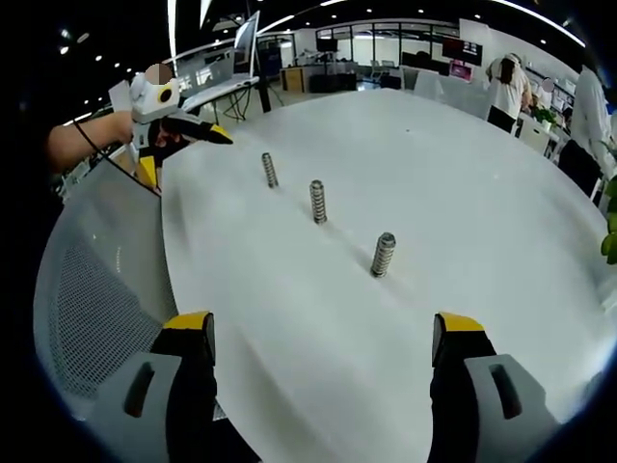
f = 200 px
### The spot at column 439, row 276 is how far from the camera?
Close to 18.6 centimetres.

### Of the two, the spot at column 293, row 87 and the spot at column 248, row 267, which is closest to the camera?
Closer: the spot at column 248, row 267

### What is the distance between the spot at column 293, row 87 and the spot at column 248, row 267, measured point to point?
516.2 centimetres

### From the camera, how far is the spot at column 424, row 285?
About 18.2 centimetres from the camera.

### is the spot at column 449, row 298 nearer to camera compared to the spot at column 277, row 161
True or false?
True.

